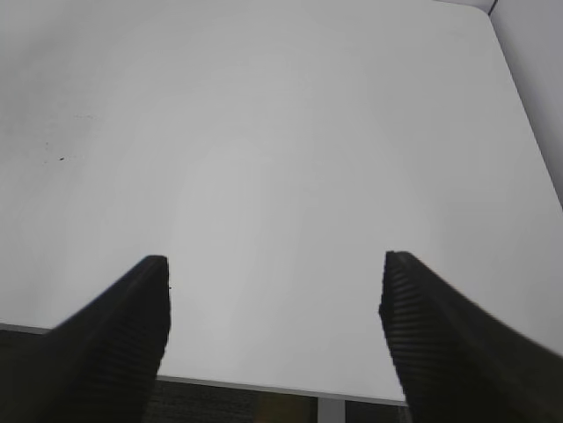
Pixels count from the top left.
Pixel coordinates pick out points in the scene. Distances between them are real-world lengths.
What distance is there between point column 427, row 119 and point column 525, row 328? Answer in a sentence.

The straight-line distance between point column 427, row 119 and point column 525, row 328 is 0.251 m.

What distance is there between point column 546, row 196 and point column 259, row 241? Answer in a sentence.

The straight-line distance between point column 546, row 196 and point column 259, row 241 is 0.314 m.

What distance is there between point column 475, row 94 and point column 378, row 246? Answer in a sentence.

The straight-line distance between point column 475, row 94 and point column 378, row 246 is 0.276 m.

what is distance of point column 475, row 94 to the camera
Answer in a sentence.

Seen from the camera, point column 475, row 94 lies at a depth of 0.552 m.

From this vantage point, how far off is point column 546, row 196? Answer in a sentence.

The depth of point column 546, row 196 is 0.464 m.

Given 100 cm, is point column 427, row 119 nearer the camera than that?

Yes.

